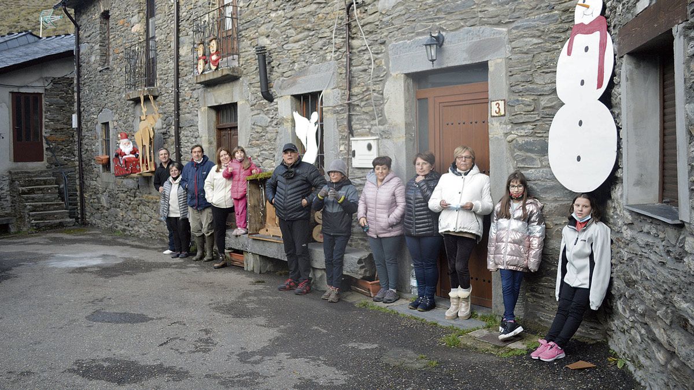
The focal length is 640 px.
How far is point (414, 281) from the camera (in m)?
6.926
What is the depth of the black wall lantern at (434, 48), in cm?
634.8
